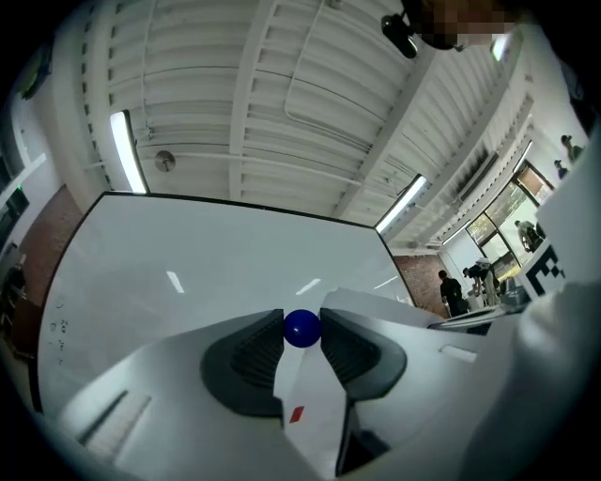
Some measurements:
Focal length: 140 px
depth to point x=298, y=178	1.66 m.
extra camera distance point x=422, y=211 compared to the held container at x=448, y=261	No held container visible.
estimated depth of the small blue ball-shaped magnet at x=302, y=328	0.09 m.
